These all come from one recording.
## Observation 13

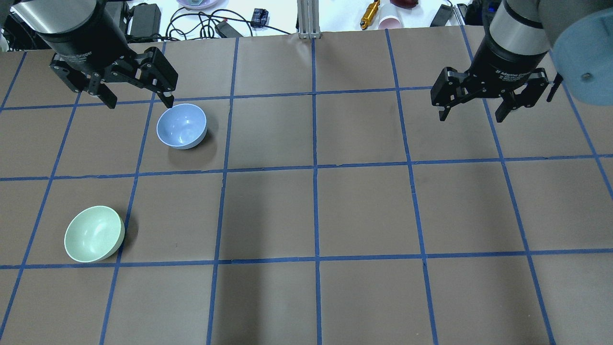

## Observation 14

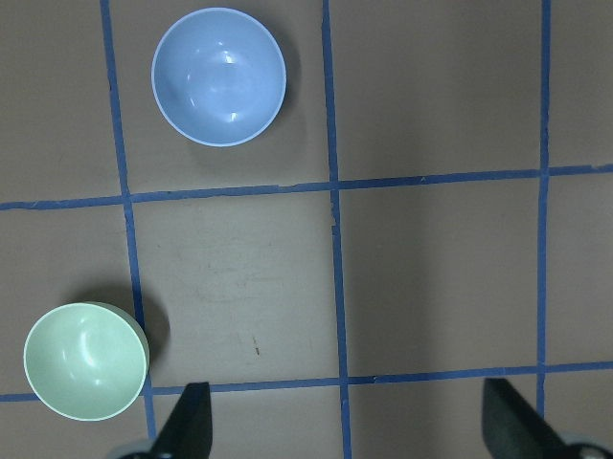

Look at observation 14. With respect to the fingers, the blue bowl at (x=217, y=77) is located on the left.
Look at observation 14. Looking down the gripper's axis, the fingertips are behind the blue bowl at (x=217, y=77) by 35 centimeters.
